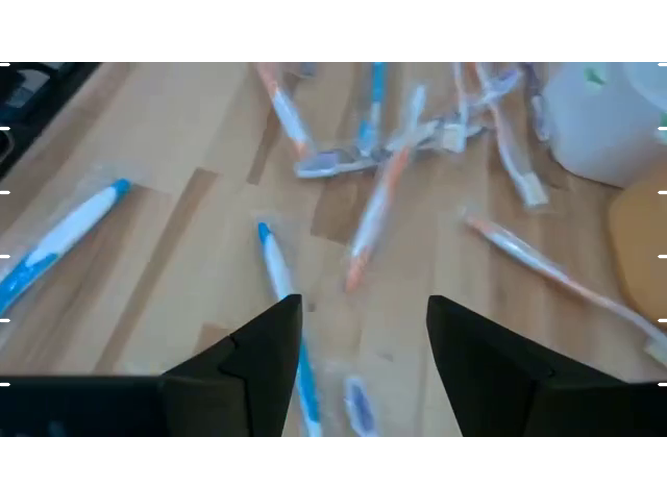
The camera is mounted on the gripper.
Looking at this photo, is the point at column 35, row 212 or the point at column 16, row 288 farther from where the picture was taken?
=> The point at column 35, row 212
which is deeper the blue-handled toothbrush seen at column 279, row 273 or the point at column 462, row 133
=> The point at column 462, row 133
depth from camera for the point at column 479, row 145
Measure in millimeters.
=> Approx. 302 millimeters
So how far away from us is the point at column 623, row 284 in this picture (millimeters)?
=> Approx. 260 millimeters
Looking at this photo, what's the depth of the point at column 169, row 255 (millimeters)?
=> Approx. 201 millimeters
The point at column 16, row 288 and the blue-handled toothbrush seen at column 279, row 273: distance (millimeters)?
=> Approx. 132 millimeters
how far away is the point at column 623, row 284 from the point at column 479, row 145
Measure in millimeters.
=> Approx. 158 millimeters
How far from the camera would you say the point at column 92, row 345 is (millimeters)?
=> Approx. 173 millimeters
